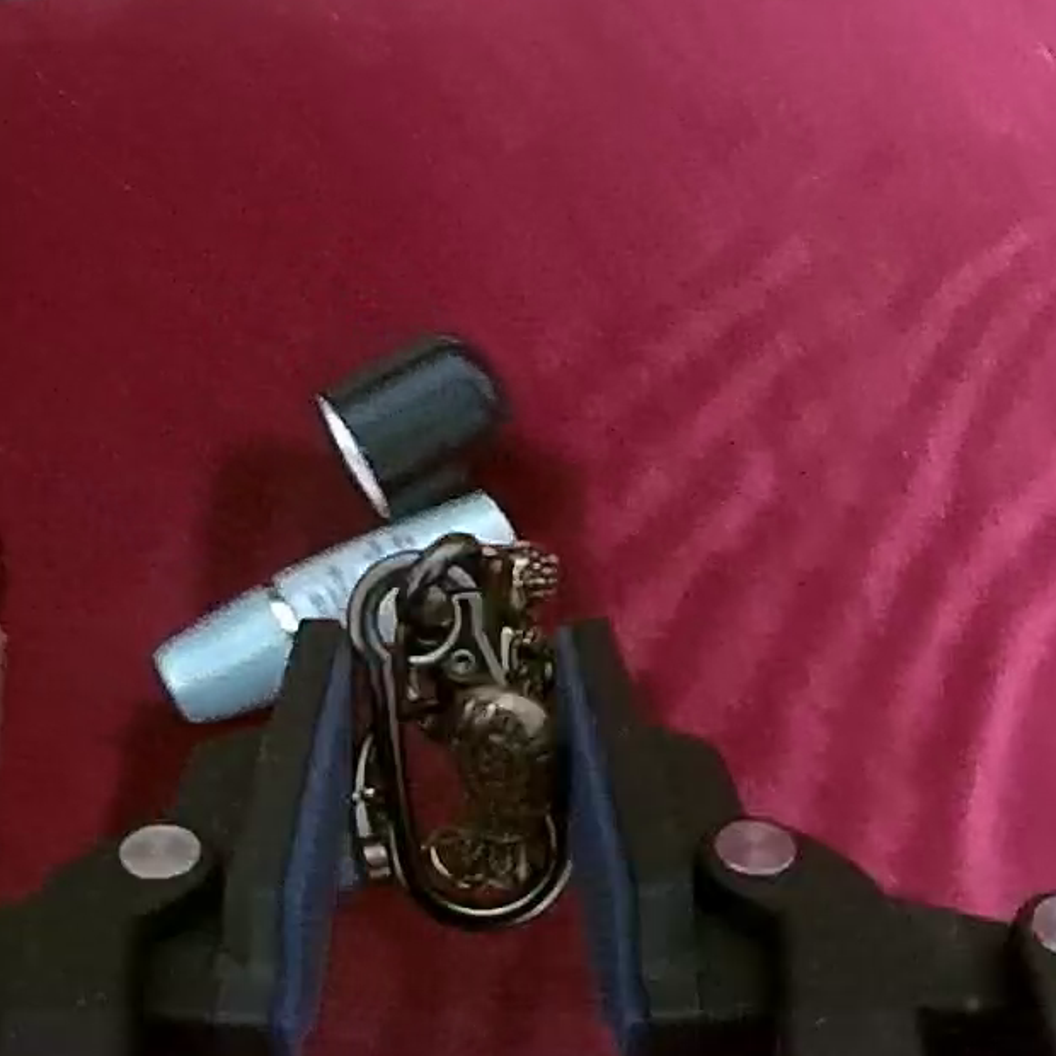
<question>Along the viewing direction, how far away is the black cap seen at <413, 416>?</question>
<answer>Approximately 24.1cm.</answer>
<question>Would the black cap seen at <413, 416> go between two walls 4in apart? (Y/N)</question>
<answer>Y</answer>
